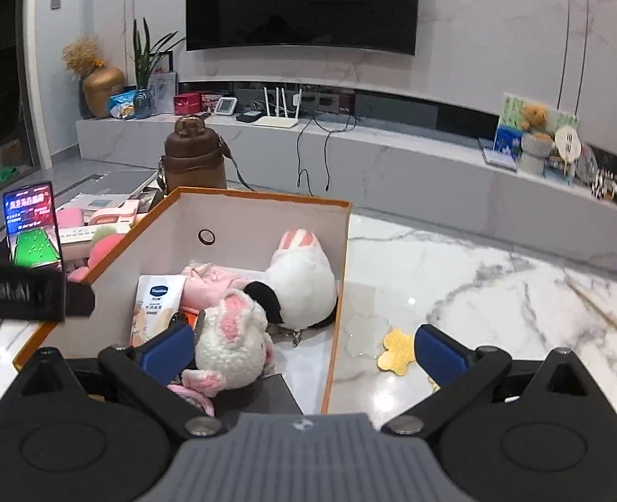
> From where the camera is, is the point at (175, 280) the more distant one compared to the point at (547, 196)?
No.
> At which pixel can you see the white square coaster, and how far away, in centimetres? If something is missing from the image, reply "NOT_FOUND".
NOT_FOUND
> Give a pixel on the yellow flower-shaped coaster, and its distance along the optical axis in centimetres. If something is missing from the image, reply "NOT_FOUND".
(399, 351), 35 centimetres
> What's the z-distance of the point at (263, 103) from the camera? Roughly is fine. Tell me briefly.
The point at (263, 103) sits about 165 centimetres away.
